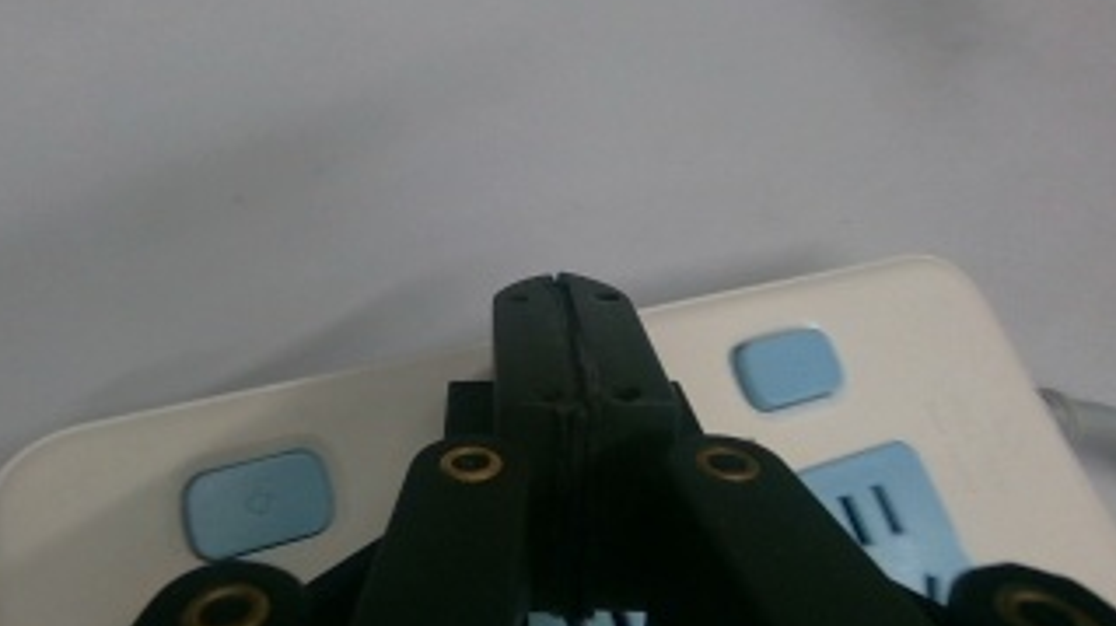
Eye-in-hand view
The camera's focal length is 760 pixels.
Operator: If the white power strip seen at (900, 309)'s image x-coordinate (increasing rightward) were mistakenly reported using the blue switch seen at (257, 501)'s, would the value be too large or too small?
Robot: too small
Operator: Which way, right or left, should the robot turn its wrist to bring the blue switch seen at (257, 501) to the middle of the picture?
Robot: left
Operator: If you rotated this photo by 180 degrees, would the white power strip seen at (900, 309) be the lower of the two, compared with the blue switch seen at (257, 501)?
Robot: yes
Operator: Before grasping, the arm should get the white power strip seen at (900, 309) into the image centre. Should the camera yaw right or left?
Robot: right
